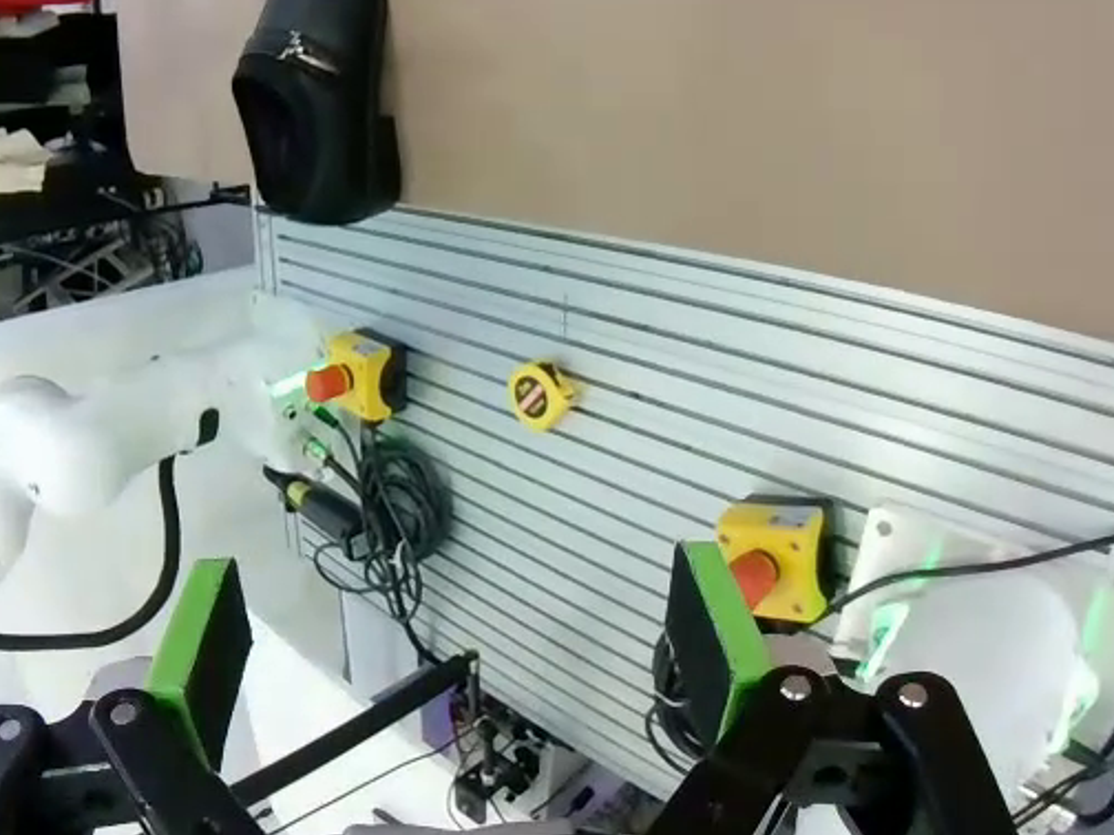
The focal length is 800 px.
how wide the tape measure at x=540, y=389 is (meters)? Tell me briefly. I'd estimate 0.056 meters.
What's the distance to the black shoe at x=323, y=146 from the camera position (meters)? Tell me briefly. Roughly 0.541 meters.
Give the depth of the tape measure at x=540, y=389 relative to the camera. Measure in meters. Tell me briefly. The depth is 0.706 meters.
